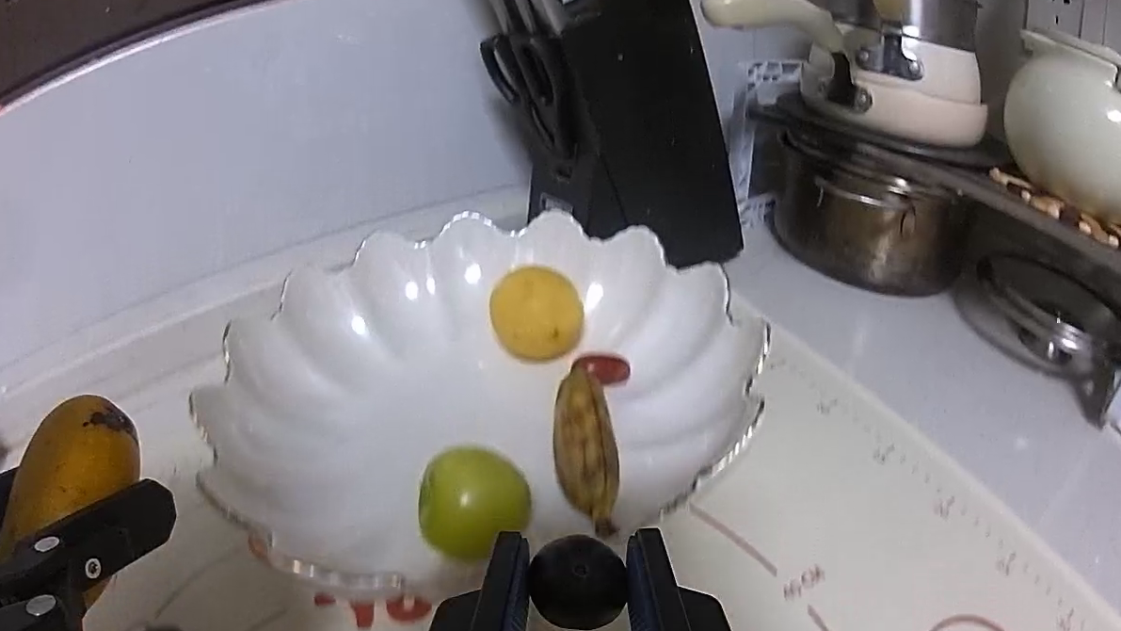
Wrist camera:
> Based on this photo, what's the distance between the black knife block near (628, 122) and the small spotted banana near (587, 449)? Answer in a sentence.
The segment joining the black knife block near (628, 122) and the small spotted banana near (587, 449) has a length of 22.3 cm.
> Based on this photo, what's the distance between the small dark round fruit near (577, 584) and the green apple near (472, 500)? Answer in a sentence.
The segment joining the small dark round fruit near (577, 584) and the green apple near (472, 500) has a length of 11.8 cm.
> Based on this photo, what's the distance between the yellow round fruit near (536, 314) and the red date near (602, 367)? Answer in a sentence.
The segment joining the yellow round fruit near (536, 314) and the red date near (602, 367) has a length of 4.8 cm.
> What does the yellow round fruit near (536, 314) measure across? Answer in a sentence.
To fit around the yellow round fruit near (536, 314), the fingers should spread 5.5 cm.
> Need the closer of the bear-print mat near (990, 594) and the small dark round fruit near (577, 584) to the camera. Answer in a sentence.
In the depth comparison of the bear-print mat near (990, 594) and the small dark round fruit near (577, 584), the closer one is the small dark round fruit.
> Which is further off, the red date near (602, 367) or the small spotted banana near (587, 449)? Answer in a sentence.
In terms of distance to the camera, between the red date near (602, 367) and the small spotted banana near (587, 449) the larger belongs to the red date.
> between the black knife block near (628, 122) and the green apple near (472, 500) which is further from camera
Answer in a sentence.
Checking the black knife block near (628, 122) against the green apple near (472, 500), the farther from the camera turns out to be the black knife block.
